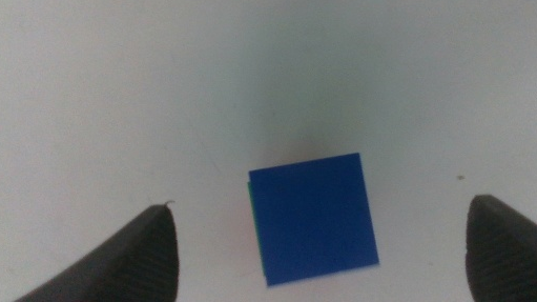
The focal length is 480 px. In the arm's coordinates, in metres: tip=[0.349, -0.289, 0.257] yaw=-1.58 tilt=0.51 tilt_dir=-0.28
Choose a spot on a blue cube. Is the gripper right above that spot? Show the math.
Blue cube: pixel (308, 195)
Going straight down, the gripper lands at: (283, 206)
Offset right in the picture ≈ 0.012 m
Offset up in the picture ≈ 0.005 m
Picture right, in the arm's axes = (cos(yaw), sin(yaw)) = (cos(-1.58), sin(-1.58)) = (-0.009, -1.000)
Picture up, in the arm's axes = (-sin(yaw), cos(yaw)) = (1.000, -0.009)
Move = offset right × picture right + offset up × picture up = 0.012 × (-0.009, -1.000) + 0.005 × (1.000, -0.009) = (0.005, -0.012) m
Target = tip + move = (0.349, -0.289) + (0.005, -0.012) = (0.354, -0.301) m
Length of the move = √(0.005² + (-0.012)²) = 0.013 m
Lined up (within 0.02 m)? 0.013 < 0.02, so yes
